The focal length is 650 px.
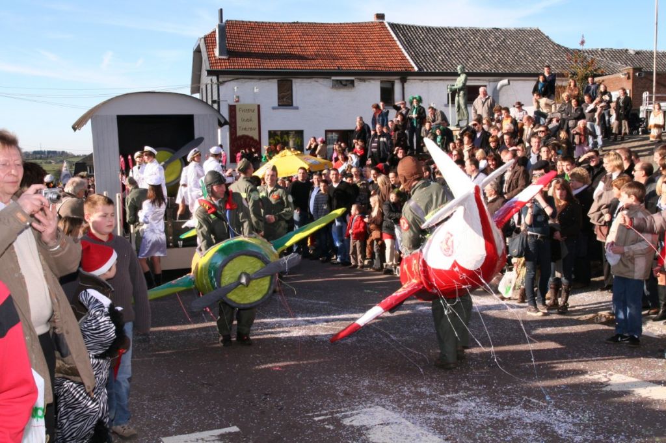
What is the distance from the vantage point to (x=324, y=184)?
14047 mm

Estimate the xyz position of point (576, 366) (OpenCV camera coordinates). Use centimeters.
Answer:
(234, 140, 625)

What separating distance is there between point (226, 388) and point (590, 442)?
3126mm

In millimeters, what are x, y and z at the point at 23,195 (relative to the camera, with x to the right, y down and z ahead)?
(-1335, -111, 2803)

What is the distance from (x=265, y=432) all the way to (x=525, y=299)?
217 inches

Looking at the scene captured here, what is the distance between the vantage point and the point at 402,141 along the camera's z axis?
17.8 m

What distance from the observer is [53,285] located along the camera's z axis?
3170mm

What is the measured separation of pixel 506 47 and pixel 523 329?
34.1 metres

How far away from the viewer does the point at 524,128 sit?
15.7 metres

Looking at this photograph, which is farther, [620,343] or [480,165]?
[480,165]

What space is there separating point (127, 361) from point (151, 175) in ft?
22.1

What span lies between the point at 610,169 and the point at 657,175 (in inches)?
29.3

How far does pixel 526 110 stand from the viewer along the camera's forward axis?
21.4 meters

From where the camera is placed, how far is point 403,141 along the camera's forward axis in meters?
17.8

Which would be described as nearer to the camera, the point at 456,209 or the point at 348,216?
the point at 456,209

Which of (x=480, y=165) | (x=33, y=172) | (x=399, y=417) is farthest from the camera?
(x=480, y=165)

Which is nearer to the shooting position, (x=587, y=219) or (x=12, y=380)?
(x=12, y=380)

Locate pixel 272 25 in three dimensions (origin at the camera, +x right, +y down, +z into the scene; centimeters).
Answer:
(-340, -1113, 3672)

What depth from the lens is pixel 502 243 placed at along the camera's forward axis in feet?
19.2

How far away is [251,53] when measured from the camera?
33812mm

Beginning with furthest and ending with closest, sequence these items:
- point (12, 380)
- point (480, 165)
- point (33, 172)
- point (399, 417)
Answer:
point (480, 165), point (399, 417), point (33, 172), point (12, 380)

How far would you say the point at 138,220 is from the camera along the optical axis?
423 inches

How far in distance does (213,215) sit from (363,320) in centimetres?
239
